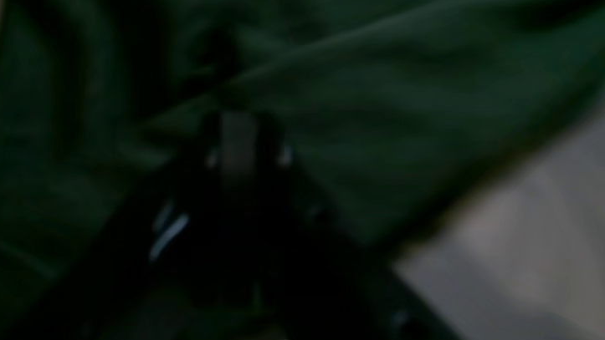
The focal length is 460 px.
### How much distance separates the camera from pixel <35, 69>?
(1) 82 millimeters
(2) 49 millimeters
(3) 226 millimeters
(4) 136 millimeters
(4)

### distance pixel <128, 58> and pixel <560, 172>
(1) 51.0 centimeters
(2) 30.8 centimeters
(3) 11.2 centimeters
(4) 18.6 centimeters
(4)

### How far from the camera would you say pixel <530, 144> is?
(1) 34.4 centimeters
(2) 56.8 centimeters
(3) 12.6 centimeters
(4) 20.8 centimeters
(4)

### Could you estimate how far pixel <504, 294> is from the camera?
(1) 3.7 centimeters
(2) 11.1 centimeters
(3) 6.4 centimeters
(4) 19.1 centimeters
(4)

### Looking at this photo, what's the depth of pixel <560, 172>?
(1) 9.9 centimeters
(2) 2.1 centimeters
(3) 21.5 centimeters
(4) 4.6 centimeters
(3)

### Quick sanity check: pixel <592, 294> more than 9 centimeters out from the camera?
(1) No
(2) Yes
(2)

